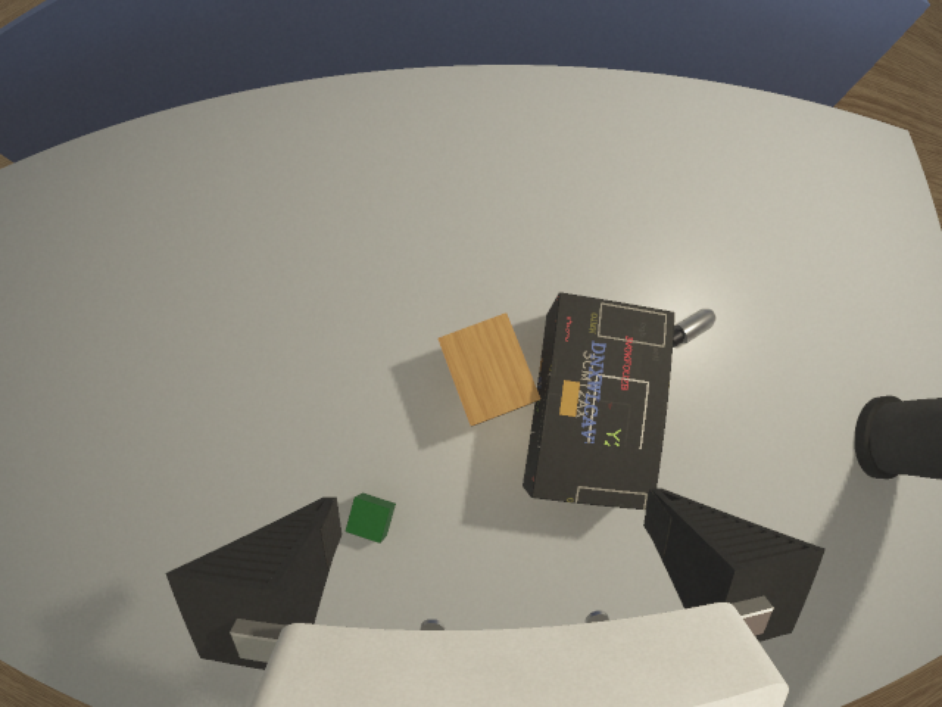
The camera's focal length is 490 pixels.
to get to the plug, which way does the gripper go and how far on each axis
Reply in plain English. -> For the tool tip to get to the plug, move it 193 mm right, 22 mm up and 253 mm forward.
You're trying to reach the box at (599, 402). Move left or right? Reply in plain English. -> Measured against the claw, the box at (599, 402) lies right.
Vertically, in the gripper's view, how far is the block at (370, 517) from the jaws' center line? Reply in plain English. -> Seen from the wrist camera, the block at (370, 517) sits off the gripper axis vertically, at 123 mm down.
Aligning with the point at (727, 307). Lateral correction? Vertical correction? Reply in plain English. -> Aiming the tool tip at the point at (727, 307) without moving forward requires 243 mm right and 37 mm up.
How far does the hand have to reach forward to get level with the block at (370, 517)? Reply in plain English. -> The axial distance from the jaws to the block at (370, 517) is 195 mm.
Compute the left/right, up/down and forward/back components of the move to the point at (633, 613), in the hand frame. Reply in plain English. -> Getting the fingertips onto the point at (633, 613) requires moving 142 mm right, 225 mm down and 179 mm forward.
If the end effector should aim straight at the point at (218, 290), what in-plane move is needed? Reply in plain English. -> Relative to where the gripper currently aims, the point at (218, 290) lies 250 mm left and 51 mm up.
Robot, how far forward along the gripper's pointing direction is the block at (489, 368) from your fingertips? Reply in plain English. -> Along the tool axis, the block at (489, 368) sits beyond the tool tip by 210 mm.
